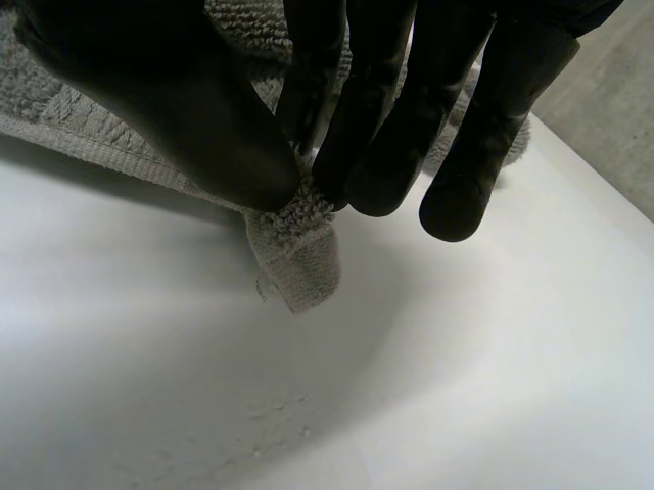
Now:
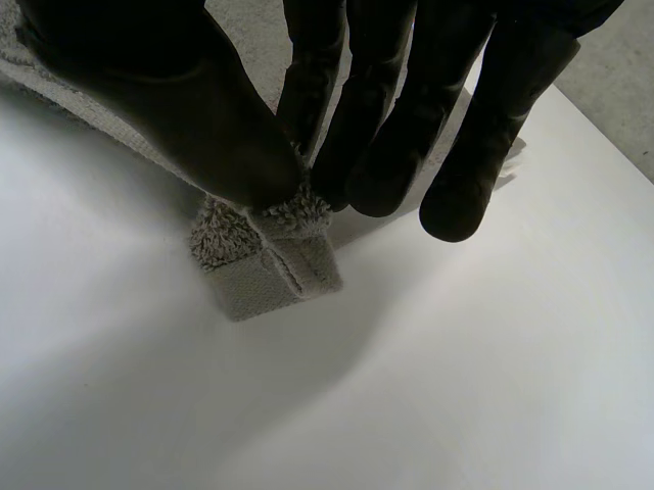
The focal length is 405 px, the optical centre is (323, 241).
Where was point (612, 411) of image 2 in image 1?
out of view
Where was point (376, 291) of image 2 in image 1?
out of view
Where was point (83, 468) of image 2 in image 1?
out of view
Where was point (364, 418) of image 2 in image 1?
out of view
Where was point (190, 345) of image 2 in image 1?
out of view
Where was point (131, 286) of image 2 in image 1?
out of view
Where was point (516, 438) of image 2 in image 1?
out of view
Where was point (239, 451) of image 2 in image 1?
out of view
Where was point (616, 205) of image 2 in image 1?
out of view
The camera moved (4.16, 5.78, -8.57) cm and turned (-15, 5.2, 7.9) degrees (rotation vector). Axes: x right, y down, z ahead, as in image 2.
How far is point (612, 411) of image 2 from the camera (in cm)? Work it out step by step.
In image 1: out of view, so can't triangulate
Depth by eye ~ 22.6 cm
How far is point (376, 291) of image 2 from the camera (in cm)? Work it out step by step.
In image 1: out of view, so can't triangulate
Depth by eye ~ 19.3 cm
